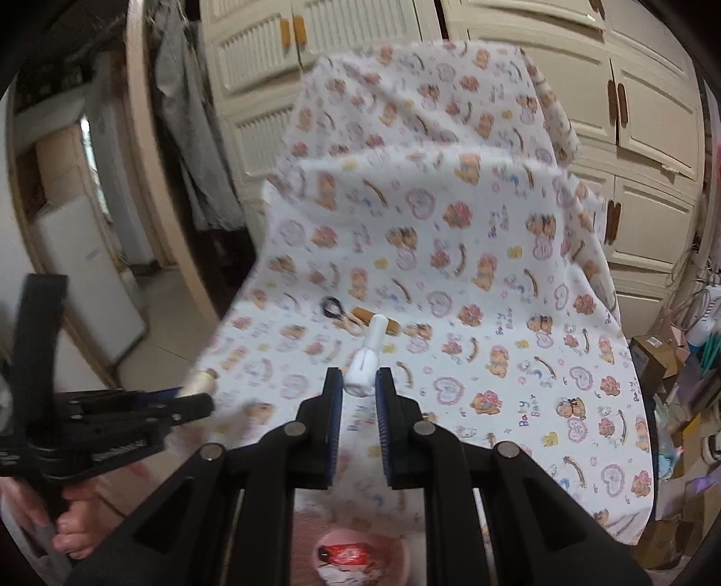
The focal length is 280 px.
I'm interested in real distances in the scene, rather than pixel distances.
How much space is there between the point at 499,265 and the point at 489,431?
0.605ft

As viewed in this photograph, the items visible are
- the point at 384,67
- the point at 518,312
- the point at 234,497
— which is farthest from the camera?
the point at 384,67

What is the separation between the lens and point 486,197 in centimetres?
25.4

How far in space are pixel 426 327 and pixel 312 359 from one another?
14.8 centimetres

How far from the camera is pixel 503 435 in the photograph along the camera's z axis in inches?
8.18

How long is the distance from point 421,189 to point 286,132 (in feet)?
1.060

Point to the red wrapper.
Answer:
[344, 554]

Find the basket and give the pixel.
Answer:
[396, 559]

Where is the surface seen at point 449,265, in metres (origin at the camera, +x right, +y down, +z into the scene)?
(0.108, -0.046, 0.315)

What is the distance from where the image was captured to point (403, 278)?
0.343 m

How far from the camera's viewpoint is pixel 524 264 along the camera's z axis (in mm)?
277

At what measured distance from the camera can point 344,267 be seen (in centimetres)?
36.3

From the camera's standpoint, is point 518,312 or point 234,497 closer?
point 234,497

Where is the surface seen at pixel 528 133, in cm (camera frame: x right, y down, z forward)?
(27.2, -27.2, 31.5)

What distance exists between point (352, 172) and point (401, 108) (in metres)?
0.216

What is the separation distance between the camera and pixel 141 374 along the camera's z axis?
3.058 ft

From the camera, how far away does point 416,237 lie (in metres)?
0.309

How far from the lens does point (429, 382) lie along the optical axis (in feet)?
0.901

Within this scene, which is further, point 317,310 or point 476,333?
point 317,310
